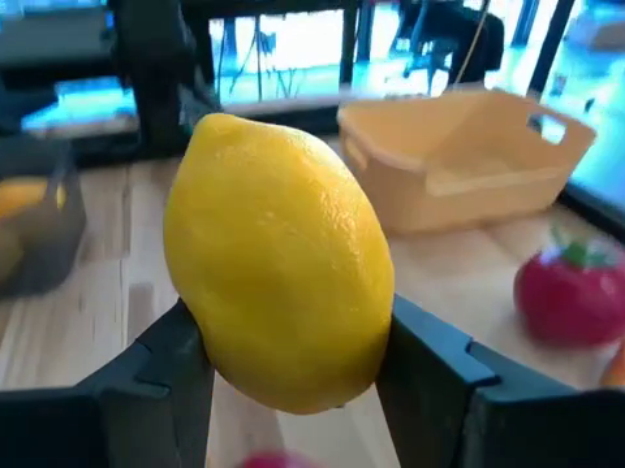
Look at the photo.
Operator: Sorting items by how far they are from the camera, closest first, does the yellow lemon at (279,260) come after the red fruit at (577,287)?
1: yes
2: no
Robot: 2
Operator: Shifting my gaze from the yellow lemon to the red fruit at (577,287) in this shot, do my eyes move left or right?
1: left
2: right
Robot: 2
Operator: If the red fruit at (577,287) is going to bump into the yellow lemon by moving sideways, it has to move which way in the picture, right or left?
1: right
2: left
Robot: 2
